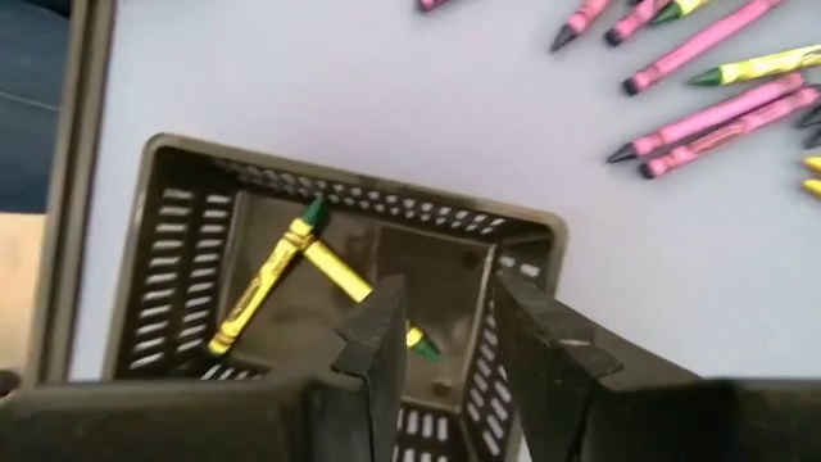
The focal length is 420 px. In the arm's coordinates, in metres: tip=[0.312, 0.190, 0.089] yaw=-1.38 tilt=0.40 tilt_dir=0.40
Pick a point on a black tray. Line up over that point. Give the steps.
Black tray: pixel (347, 268)
Where the gripper would land: (446, 274)
Offset right in the picture ≈ -0.046 m
Offset up in the picture ≈ 0.003 m
Picture right, in the arm's axes = (cos(yaw), sin(yaw)) = (cos(-1.38), sin(-1.38)) = (0.190, -0.982)
Picture up, in the arm's axes = (-sin(yaw), cos(yaw)) = (0.982, 0.190)
Move = offset right × picture right + offset up × picture up = -0.046 × (0.190, -0.982) + 0.003 × (0.982, 0.190) = (-0.006, 0.046) m
New position = tip + move = (0.312, 0.190) + (-0.006, 0.046) = (0.306, 0.236) m
Distance to move = √((-0.006)² + 0.046²) = 0.046 m
Lined up before the move (within 0.02 m)? 0.046 ≥ 0.02, so no
